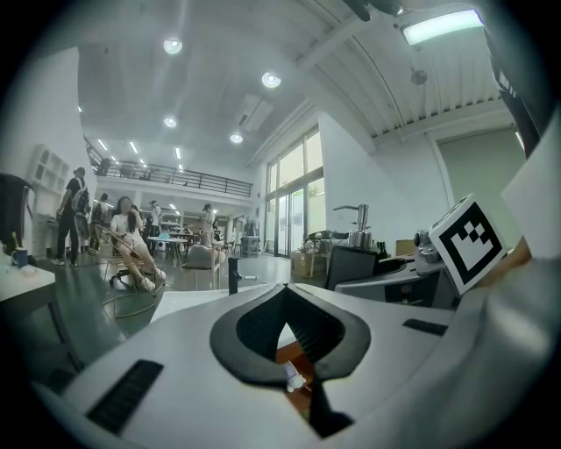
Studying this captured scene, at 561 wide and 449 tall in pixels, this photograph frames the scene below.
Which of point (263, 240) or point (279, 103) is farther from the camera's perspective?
point (263, 240)

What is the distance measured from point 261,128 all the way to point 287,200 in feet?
10.619

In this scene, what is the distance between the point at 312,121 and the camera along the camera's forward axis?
373.2 centimetres

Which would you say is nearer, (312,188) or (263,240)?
(312,188)

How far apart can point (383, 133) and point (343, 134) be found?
1033 mm

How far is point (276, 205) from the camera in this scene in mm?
5255

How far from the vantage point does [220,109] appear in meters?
3.846

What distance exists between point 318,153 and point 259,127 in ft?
9.352

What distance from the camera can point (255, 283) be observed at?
1989 mm

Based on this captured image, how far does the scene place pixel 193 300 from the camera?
43.4cm

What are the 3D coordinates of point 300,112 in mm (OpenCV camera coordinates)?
(559, -3547, 3539)

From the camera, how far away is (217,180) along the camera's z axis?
5.789 meters

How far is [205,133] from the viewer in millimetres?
5044

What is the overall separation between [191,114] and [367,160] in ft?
21.090

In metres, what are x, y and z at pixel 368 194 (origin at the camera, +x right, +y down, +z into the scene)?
(1.632, -0.540, 2.245)

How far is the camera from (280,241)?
4926 millimetres

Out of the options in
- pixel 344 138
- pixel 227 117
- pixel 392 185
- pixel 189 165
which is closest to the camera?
pixel 392 185

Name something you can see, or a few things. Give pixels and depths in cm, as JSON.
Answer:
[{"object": "dispenser", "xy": [354, 260], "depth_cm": 14.8}]
